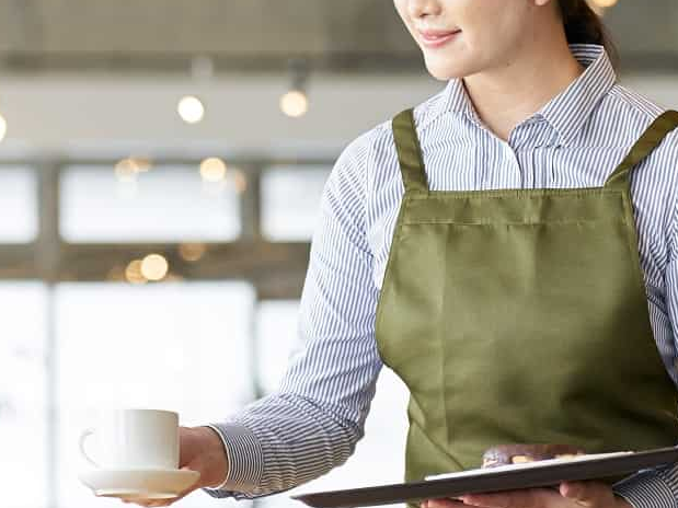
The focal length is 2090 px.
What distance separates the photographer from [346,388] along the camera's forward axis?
238 centimetres

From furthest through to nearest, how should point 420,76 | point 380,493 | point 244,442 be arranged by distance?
point 420,76
point 244,442
point 380,493

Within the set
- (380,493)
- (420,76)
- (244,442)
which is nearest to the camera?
(380,493)

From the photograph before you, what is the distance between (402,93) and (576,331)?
925cm

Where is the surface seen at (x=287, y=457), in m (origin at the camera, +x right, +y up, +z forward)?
(-0.06, -0.22, 2.30)

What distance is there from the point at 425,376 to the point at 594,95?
0.36 metres

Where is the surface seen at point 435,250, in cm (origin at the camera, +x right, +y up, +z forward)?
(10, 0, 219)

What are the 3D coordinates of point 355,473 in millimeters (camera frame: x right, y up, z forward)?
(91, -1228, 11708)

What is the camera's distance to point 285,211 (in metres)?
11.8

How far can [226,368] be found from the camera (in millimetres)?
11686

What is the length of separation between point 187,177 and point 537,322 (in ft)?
31.7

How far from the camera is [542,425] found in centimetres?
211

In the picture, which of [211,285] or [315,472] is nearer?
[315,472]

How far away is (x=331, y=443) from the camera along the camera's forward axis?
2.36 m

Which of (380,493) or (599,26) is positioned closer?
(380,493)

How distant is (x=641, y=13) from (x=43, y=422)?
3947 millimetres

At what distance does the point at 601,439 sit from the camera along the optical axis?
2.10 metres

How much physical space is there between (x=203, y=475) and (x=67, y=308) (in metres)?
9.51

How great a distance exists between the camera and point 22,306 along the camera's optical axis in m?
11.5

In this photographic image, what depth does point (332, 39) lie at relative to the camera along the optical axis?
11.3 meters

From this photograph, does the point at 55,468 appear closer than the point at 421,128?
No

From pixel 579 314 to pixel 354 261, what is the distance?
0.33m

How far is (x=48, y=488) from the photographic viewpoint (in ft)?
37.3
